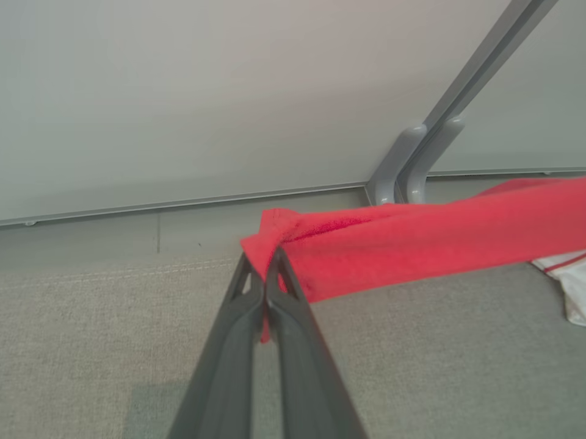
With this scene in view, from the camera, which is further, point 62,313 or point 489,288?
point 489,288

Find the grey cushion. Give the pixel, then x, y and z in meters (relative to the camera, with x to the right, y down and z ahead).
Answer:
[32,342], at (-0.183, 0.087, 0.195)

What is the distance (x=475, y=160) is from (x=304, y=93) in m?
0.418

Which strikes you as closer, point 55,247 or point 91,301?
point 91,301

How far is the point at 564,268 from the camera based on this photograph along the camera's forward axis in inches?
11.53

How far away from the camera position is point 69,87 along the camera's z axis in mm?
289

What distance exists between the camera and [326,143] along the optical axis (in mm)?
463

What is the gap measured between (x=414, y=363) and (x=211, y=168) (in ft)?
1.234

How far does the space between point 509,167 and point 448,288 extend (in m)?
0.537

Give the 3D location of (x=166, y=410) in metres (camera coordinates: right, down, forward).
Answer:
(-0.081, 0.123, 0.188)

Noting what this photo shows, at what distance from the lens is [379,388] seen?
0.698ft

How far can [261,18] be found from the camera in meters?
0.263

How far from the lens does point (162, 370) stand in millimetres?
198

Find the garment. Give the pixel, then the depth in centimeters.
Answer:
(428,238), 15.5 centimeters

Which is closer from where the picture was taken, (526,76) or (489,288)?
(489,288)

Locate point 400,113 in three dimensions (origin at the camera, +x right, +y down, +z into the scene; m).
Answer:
(0.148, -0.147, 0.427)

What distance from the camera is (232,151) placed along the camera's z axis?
439mm

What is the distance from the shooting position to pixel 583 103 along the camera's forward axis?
0.477 m

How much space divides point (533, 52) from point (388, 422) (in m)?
0.432
